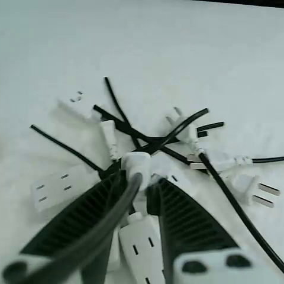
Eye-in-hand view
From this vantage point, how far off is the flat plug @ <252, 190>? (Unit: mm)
Around 211 mm.

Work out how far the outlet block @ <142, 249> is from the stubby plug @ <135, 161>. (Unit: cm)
Around 7.8 cm.

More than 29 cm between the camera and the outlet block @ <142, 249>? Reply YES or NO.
NO.

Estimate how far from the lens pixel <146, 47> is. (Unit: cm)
Around 34.2 cm.

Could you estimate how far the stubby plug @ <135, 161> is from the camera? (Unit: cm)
Around 13.3 cm.

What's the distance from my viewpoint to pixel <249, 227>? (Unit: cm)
Around 18.9 cm.

